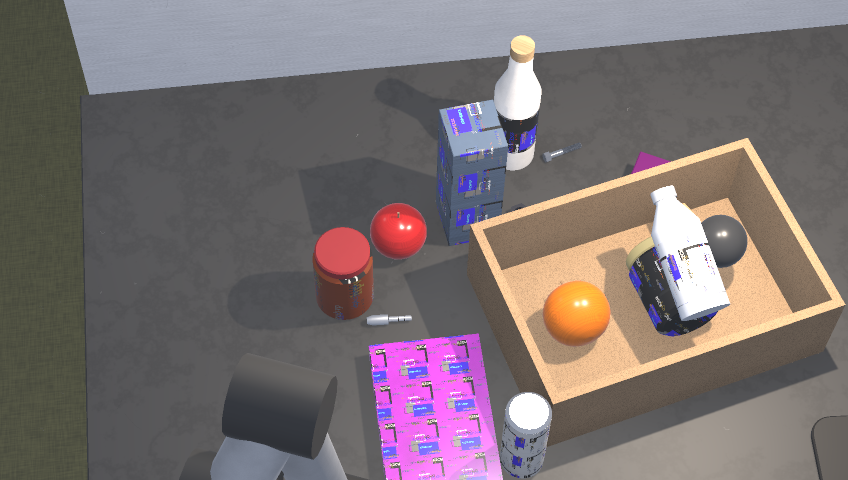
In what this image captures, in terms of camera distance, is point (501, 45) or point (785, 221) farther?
point (501, 45)

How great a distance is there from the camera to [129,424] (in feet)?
6.447

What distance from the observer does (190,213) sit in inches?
83.71

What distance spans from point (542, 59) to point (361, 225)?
0.373m

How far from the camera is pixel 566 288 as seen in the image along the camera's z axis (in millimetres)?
1980

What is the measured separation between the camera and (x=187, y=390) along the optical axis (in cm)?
199.0

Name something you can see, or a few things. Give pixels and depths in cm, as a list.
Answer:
- can (525,434): 182.5 cm
- ball (725,239): 199.1 cm

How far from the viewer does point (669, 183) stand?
205.5 cm

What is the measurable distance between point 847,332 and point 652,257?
275 millimetres

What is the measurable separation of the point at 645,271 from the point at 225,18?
0.732 meters

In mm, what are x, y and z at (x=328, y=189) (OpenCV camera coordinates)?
(-127, -67, 2149)

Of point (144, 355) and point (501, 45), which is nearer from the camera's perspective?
point (144, 355)

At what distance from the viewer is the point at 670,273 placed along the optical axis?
6.314 ft

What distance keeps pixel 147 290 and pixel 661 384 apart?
0.661m

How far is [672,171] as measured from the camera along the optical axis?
79.98 inches

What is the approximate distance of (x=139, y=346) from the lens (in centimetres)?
202.2

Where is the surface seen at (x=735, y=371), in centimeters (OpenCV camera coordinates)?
(38.2, 16.1, 197.7)

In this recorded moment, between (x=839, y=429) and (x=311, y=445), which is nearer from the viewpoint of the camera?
(x=311, y=445)
